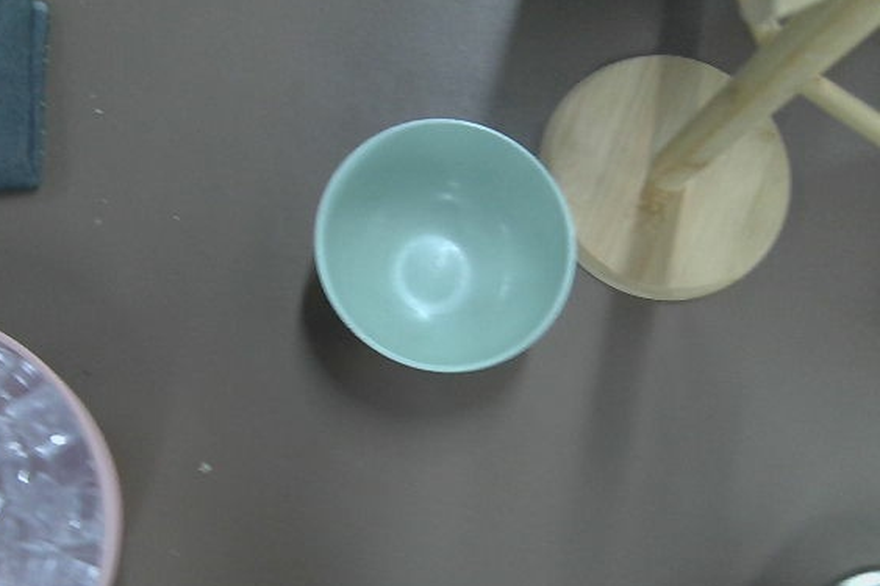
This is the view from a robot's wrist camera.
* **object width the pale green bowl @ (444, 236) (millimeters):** 134
